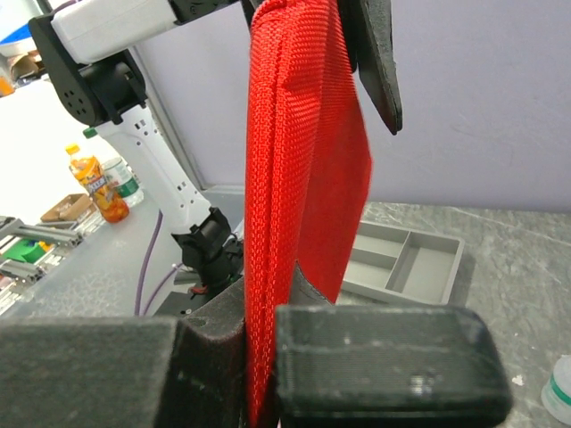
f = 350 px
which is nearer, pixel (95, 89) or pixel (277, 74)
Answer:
pixel (277, 74)
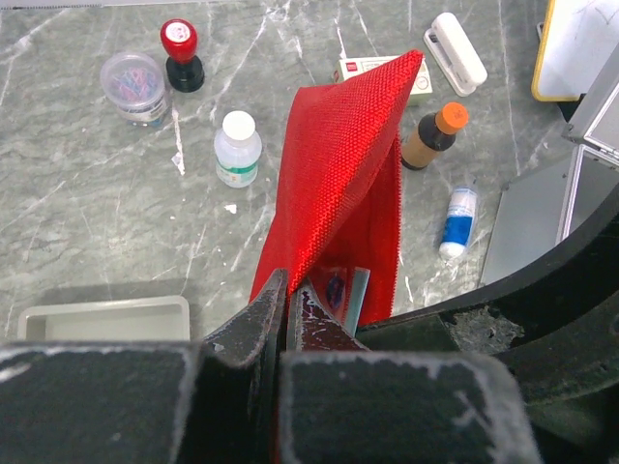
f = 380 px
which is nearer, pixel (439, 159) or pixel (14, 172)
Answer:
pixel (14, 172)
